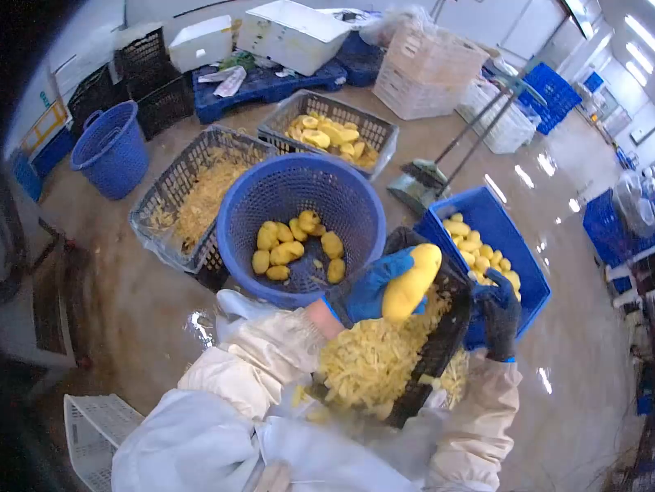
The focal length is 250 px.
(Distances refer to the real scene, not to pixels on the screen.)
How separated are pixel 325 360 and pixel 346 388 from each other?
8.6 centimetres

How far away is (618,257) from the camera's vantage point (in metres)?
1.008

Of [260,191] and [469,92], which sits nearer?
[260,191]

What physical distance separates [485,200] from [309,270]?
836 millimetres

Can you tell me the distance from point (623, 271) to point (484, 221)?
1705mm

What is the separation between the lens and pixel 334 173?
79.4cm

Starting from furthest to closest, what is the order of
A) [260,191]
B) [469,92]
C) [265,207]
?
[469,92], [265,207], [260,191]

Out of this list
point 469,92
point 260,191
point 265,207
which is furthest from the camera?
point 469,92

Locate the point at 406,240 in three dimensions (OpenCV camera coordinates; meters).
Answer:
(0.244, -0.020, 0.755)

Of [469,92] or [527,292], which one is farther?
[469,92]

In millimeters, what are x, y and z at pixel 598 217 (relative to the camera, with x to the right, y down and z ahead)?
(2401, -330, 1249)

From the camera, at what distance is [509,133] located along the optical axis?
54.11 inches

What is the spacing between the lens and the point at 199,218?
3.089ft

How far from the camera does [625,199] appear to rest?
87.8 centimetres

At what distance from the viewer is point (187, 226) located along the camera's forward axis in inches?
37.64

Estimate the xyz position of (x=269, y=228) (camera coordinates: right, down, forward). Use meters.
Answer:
(-0.217, -0.066, 0.928)

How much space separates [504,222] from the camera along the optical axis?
0.924 m

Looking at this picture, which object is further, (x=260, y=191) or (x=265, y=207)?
(x=265, y=207)

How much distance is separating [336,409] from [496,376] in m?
0.373

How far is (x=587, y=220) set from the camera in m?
1.357

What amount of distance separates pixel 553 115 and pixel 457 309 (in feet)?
9.695

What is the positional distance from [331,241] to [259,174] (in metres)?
0.416

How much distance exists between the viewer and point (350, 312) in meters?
0.353
